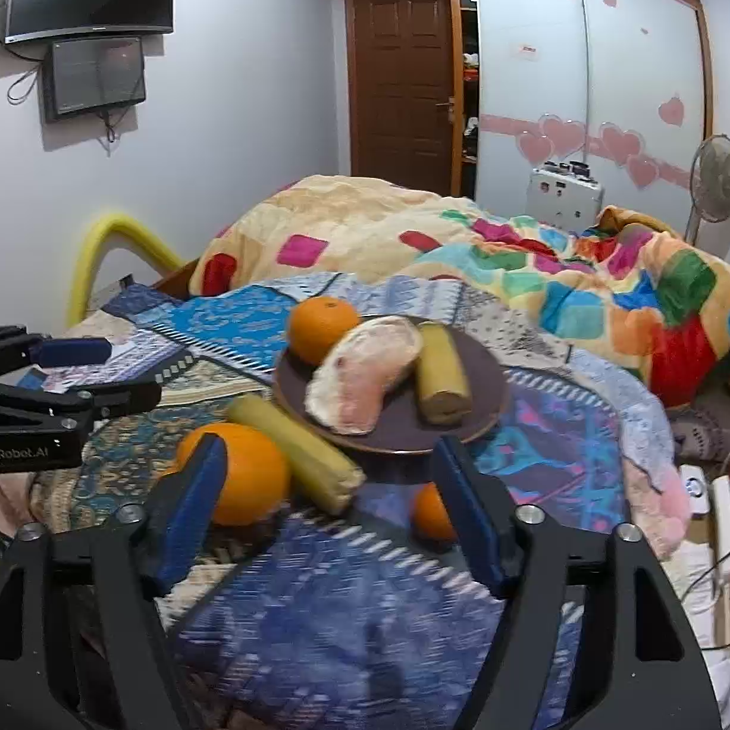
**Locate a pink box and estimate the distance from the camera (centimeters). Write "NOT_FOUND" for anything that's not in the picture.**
NOT_FOUND

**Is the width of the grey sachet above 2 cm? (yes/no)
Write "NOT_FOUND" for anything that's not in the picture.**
NOT_FOUND

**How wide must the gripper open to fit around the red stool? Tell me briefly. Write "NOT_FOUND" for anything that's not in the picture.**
NOT_FOUND

**Where in the image can you see a dark plate? Write "NOT_FOUND" for anything that's not in the picture.**
487,385

**Where in the image do you see the peeled pomelo wedge, and how far from the camera (in centimeters)? Write "NOT_FOUND" for anything that's not in the picture.**
368,373, 26.7 cm

